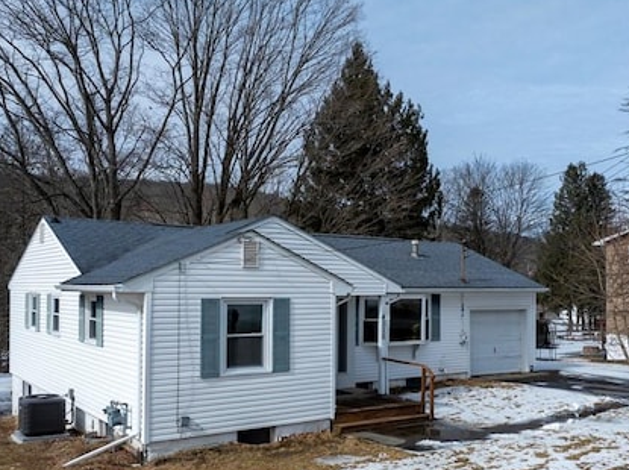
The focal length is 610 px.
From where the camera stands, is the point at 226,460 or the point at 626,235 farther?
the point at 626,235

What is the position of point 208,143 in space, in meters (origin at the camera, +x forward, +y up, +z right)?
(29.20, 4.22, -4.92)

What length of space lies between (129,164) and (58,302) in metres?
15.8

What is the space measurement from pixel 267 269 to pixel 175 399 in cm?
266

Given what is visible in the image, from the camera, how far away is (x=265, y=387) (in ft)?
34.5

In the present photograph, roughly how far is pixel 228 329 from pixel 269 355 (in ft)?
2.82

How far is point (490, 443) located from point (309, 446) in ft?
10.1

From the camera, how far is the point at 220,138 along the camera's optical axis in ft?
97.2

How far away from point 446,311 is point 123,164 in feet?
58.0

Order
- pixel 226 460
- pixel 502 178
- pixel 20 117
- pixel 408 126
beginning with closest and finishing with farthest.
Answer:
pixel 226 460 → pixel 20 117 → pixel 408 126 → pixel 502 178

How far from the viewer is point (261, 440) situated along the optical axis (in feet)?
35.6

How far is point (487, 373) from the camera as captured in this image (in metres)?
18.1

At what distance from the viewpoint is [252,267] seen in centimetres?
1053

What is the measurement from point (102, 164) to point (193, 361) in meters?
20.0

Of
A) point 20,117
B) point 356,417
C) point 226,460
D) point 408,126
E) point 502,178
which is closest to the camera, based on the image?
point 226,460

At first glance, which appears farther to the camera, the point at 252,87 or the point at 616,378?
the point at 252,87

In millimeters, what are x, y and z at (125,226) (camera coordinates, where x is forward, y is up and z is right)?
(15254, 182, -4624)

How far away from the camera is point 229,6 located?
92.9 ft

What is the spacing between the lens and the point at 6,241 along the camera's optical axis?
2897 cm

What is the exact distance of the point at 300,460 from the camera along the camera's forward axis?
9338 mm

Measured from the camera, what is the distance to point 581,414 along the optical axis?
41.2 feet

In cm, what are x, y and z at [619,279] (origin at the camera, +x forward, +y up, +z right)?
(2911, -217, 1475)

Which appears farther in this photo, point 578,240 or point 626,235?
point 578,240
